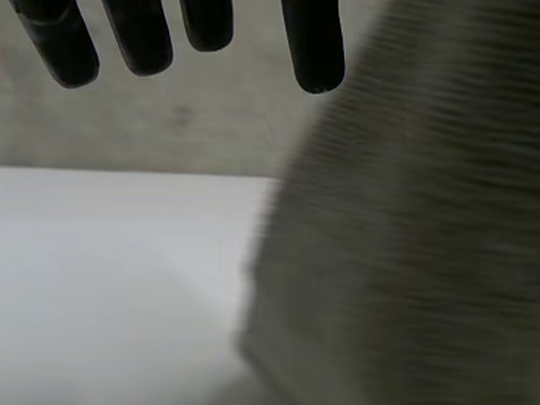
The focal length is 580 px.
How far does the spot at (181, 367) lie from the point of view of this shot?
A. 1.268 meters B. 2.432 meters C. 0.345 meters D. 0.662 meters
C
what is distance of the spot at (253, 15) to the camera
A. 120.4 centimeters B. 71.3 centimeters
B
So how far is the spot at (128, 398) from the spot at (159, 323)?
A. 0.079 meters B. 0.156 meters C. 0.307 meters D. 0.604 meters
A
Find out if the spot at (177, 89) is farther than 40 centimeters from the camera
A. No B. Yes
B
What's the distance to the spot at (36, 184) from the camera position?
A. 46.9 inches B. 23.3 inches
B
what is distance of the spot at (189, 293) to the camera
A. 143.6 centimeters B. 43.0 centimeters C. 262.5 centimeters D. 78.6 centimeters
B
